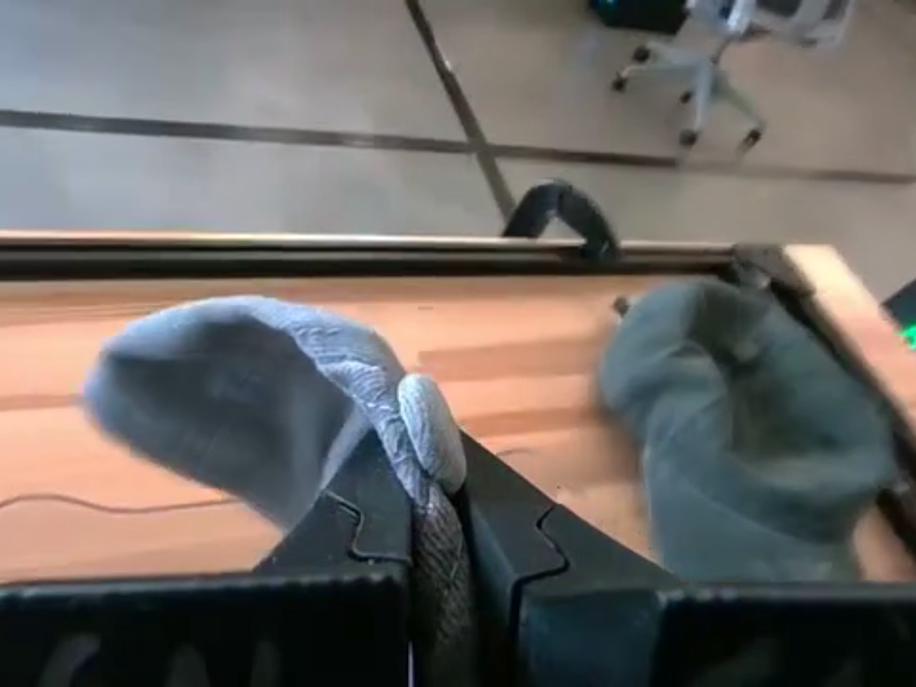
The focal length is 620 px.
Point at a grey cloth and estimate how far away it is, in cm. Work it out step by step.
Location: (758, 426)
Endpoints: (644, 474), (868, 393)
Apparent span = √((868 - 644)² + (474 - 393)²) = 238 px
Actual span ≈ 16.7 cm
Depth = focal length × actual span / apparent span = 620 × 16.7 / 238 = 43.5 cm
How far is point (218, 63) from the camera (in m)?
2.07
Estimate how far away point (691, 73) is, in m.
2.64
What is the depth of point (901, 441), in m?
0.49
